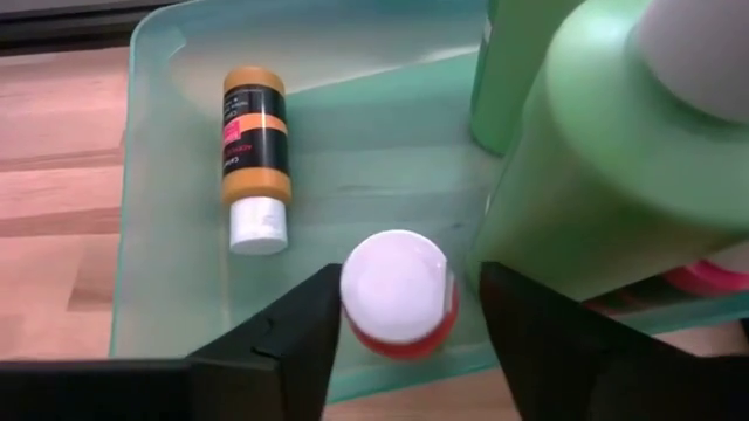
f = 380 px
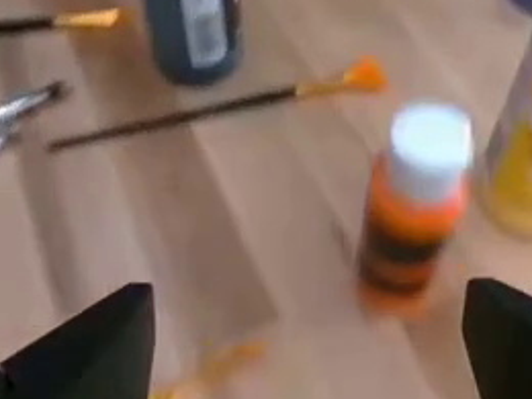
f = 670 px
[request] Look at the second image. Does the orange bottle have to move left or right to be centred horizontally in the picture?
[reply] left
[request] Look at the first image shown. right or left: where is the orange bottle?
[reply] left
